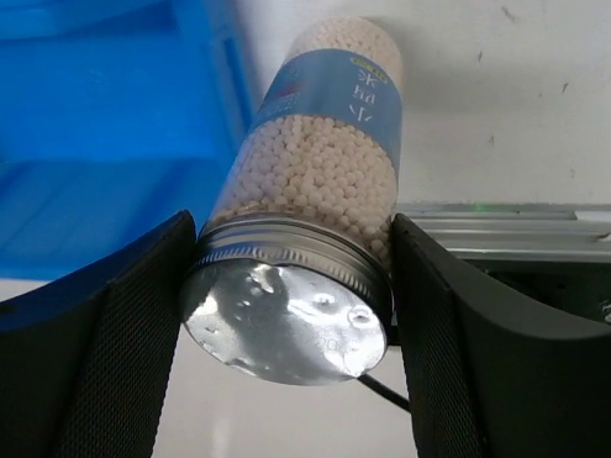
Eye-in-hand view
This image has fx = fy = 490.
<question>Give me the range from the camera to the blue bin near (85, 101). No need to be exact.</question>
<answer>0.33 m</answer>
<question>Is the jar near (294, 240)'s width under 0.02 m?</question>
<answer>no</answer>
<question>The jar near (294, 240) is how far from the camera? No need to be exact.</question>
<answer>0.12 m</answer>
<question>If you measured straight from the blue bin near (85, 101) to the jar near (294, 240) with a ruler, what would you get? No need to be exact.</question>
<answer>0.27 m</answer>
